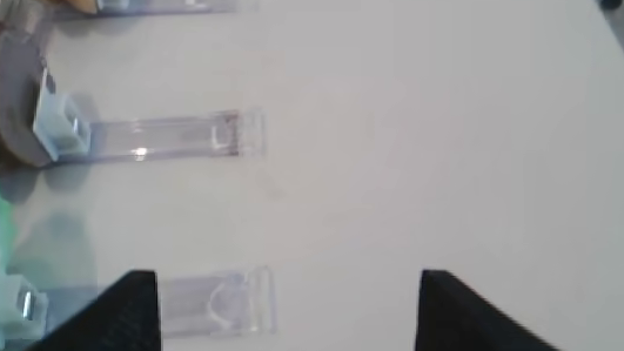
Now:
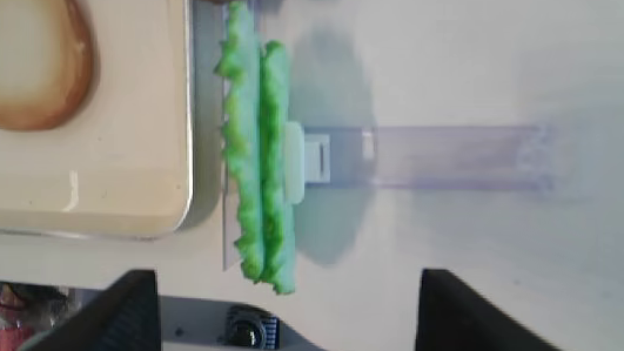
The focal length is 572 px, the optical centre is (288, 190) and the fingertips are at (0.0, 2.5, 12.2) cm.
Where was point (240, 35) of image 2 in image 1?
out of view
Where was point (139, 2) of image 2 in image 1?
out of view
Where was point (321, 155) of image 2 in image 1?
[31, 303]
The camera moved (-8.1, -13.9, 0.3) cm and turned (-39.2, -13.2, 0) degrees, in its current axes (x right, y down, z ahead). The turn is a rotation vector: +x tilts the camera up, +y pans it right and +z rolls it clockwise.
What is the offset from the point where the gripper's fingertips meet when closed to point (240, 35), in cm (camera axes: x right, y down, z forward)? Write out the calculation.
In image 1: out of view, so can't triangulate
Estimated depth ≈ 20.4 cm
Right of the camera = (x - centre x) × depth / focal length = (240 - 288) × 20.4 / 572 = -1.7 cm
Down from the camera = (y - centre y) × depth / focal length = (35 - 190) × 20.4 / 572 = -5.5 cm
From the fingertips = (right, down, depth) - fingertips = (-1.7, -5.5, 20.4) - (0.0, 2.5, 12.2) = (-1.7, -8.0, 8.2) cm
Between the fingers? no
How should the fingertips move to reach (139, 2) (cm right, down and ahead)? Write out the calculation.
In image 1: out of view, so can't triangulate
Estimated depth ≈ 33.4 cm
Right of the camera = (x - centre x) × depth / focal length = (139 - 288) × 33.4 / 572 = -8.7 cm
Down from the camera = (y - centre y) × depth / focal length = (2 - 190) × 33.4 / 572 = -11.0 cm
From the fingertips = (right, down, depth) - fingertips = (-8.7, -11.0, 33.4) - (0.0, 2.5, 12.2) = (-8.7, -13.5, 21.2) cm
Between the fingers? no
